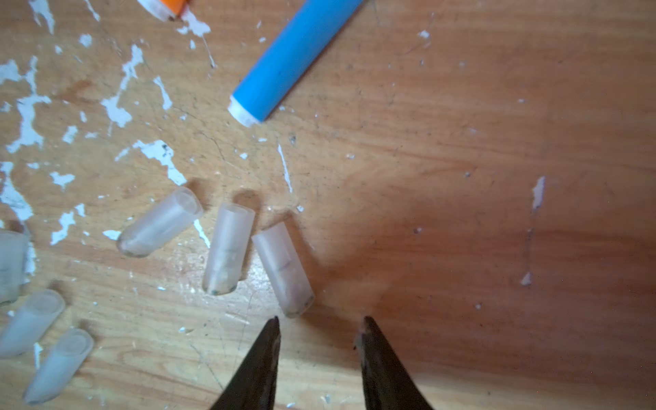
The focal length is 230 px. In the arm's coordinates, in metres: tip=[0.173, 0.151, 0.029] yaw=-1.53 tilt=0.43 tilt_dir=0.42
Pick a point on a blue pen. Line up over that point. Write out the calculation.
Blue pen: at (291, 60)
Where the gripper would land: (322, 311)
Error right in the picture ≈ -0.010 m
Error up in the picture ≈ 0.099 m
Picture right, in the arm's axes = (cos(yaw), sin(yaw)) = (cos(-1.53), sin(-1.53)) = (0.041, -0.999)
Picture up, in the arm's axes = (-sin(yaw), cos(yaw)) = (0.999, 0.041)
Move = error right × picture right + error up × picture up = -0.010 × (0.041, -0.999) + 0.099 × (0.999, 0.041) = (0.098, 0.014) m
Goal = tip + move = (0.173, 0.151) + (0.098, 0.014) = (0.271, 0.165) m
Length of the move = √(0.098² + 0.014²) = 0.099 m
Lined up before the move (within 0.02 m)? 0.099 ≥ 0.02, so no
